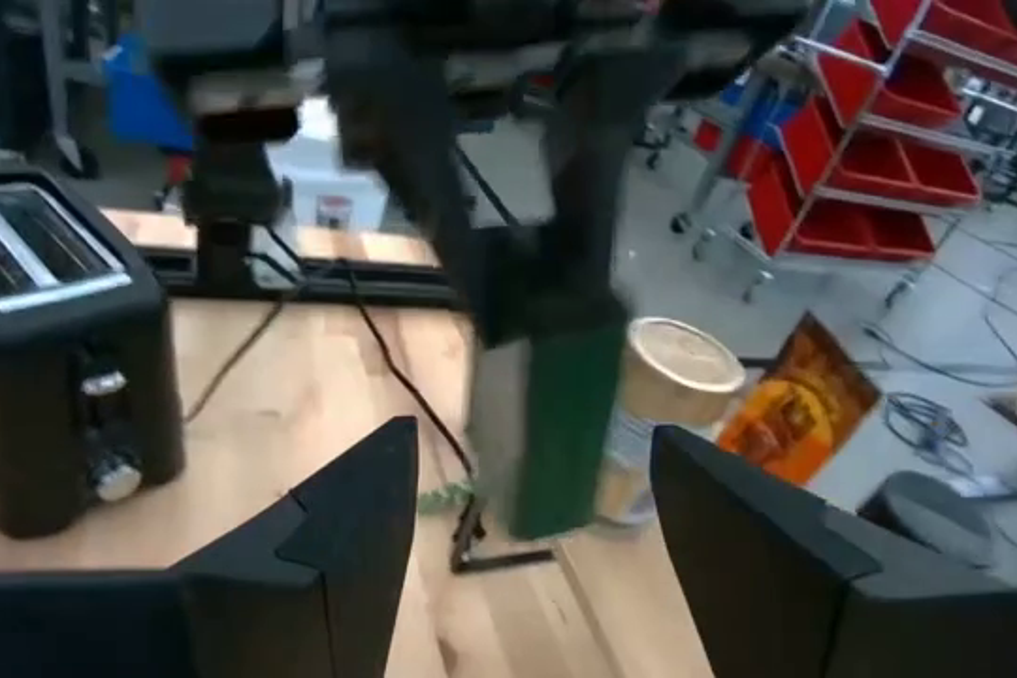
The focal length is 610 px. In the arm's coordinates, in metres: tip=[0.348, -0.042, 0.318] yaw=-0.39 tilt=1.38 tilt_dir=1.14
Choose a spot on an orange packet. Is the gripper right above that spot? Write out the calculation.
Orange packet: pixel (801, 407)
Where the gripper would land: below the image
Gap right in the image ≈ 0.192 m
Gap up in the image ≈ 0.185 m
Image right, in the arm's axes = (cos(yaw), sin(yaw)) = (cos(-0.39), sin(-0.39)) = (0.925, -0.380)
Image up, in the arm's axes = (-sin(yaw), cos(yaw)) = (0.380, 0.925)
Move = gap right × image right + gap up × image up = 0.192 × (0.925, -0.380) + 0.185 × (0.380, 0.925) = (0.248, 0.098) m
Target = tip + move = (0.348, -0.042) + (0.248, 0.098) = (0.596, 0.056) m
Distance to move = √(0.248² + 0.098²) = 0.267 m
Lined up (within 0.02 m)? 0.267 ≥ 0.02, so no
